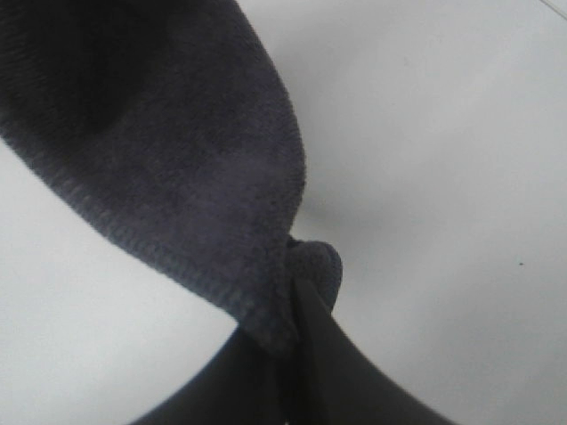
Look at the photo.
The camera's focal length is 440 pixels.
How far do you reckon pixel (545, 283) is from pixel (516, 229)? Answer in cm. Somewhere around 4.0 centimetres.
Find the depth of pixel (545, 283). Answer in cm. Its depth is about 31.0 centimetres.
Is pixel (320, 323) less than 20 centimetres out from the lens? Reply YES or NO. YES
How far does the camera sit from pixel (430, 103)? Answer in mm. 335 millimetres or so.
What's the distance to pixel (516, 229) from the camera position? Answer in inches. That's 12.5 inches.
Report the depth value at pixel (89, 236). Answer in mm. That's 327 millimetres.
